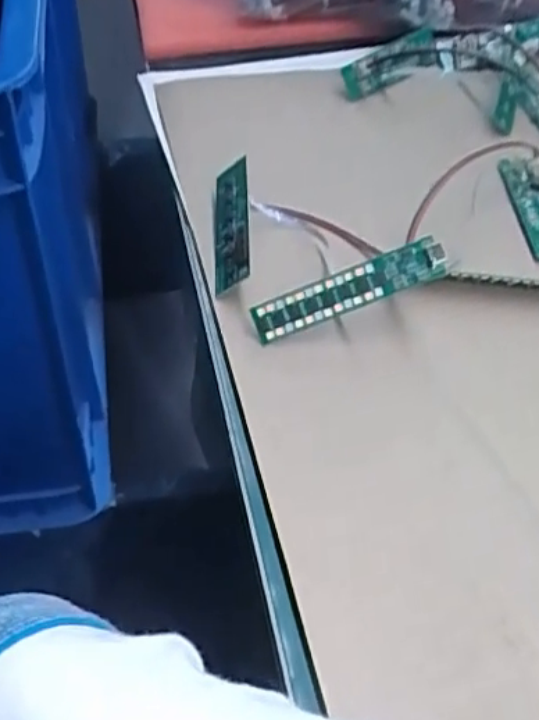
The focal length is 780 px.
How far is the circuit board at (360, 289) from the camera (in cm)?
33.3
